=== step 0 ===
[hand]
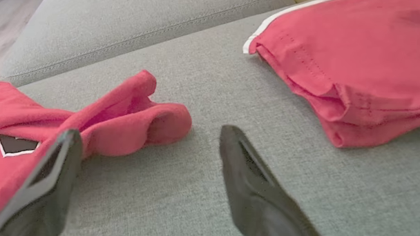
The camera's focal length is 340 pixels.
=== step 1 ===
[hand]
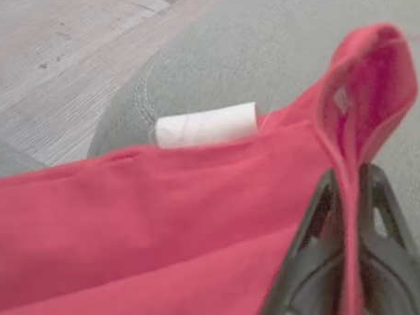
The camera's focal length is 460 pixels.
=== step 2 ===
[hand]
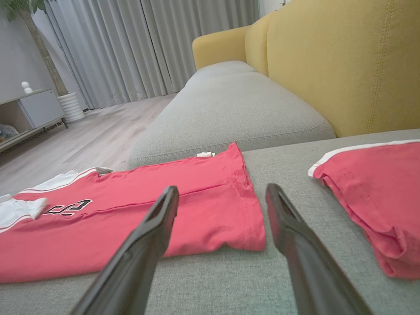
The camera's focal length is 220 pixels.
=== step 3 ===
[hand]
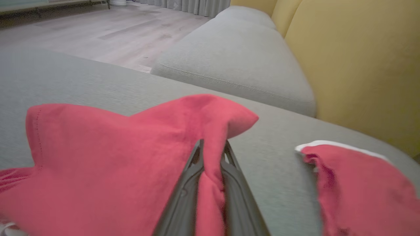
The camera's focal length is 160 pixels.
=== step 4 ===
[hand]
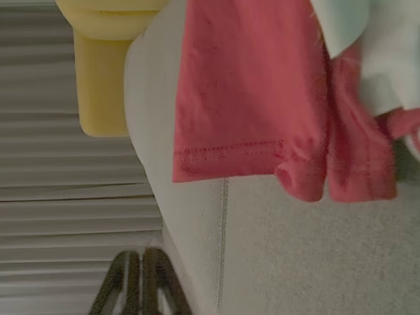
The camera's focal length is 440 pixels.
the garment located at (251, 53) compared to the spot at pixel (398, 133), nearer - The spot at pixel (398, 133)
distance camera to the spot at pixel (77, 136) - 366.8 cm
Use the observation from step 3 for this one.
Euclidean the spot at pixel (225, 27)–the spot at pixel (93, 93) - 85.3 cm
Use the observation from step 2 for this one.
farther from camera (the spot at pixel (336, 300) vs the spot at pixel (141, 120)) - The spot at pixel (141, 120)
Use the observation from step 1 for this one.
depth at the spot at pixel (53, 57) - 90.8 cm
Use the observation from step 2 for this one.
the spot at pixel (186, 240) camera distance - 18.6 cm
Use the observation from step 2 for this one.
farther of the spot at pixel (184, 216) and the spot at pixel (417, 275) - The spot at pixel (184, 216)
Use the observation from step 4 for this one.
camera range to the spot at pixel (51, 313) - 386.5 cm
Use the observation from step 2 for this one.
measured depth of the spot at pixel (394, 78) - 40.0 cm
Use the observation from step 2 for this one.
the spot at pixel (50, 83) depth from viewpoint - 301.0 cm
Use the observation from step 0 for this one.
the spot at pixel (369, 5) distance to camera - 27.5 cm
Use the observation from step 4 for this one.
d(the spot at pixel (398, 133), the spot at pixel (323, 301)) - 10.0 cm
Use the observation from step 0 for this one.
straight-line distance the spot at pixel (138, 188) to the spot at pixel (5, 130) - 12.7 cm
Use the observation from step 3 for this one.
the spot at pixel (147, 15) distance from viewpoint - 238.6 cm
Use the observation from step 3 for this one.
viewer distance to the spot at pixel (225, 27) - 88.6 cm
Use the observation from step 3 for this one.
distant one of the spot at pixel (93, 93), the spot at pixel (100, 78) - The spot at pixel (100, 78)
